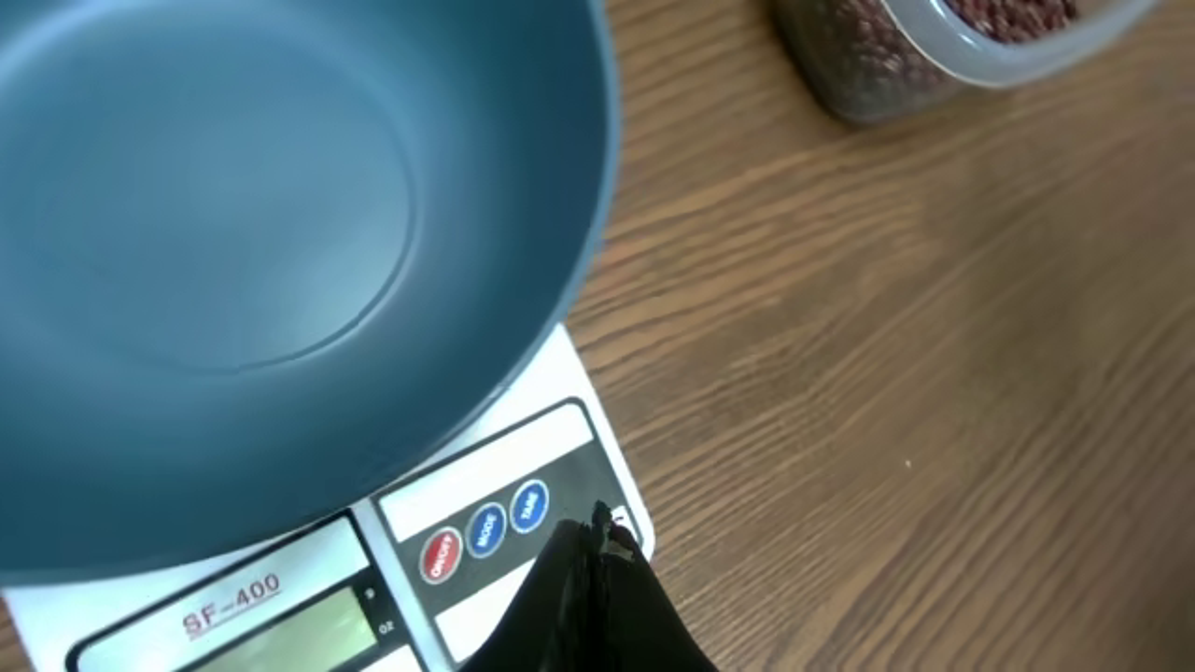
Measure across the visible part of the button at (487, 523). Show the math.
Real size ~ 1.5 cm
Edges: (487, 504), (487, 555)
Size in pixels = 555 - 504 = 51 px
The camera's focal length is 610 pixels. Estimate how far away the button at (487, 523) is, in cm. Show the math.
Depth = focal length * real size / size in pixels = 610 * 1.5 / 51 = 17.9 cm
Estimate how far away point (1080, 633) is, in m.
0.268
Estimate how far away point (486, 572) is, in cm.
17.9
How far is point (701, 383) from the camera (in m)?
0.233
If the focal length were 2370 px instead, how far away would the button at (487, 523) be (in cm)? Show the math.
Depth = focal length * real size / size in pixels = 2370 * 1.5 / 51 = 69.7 cm
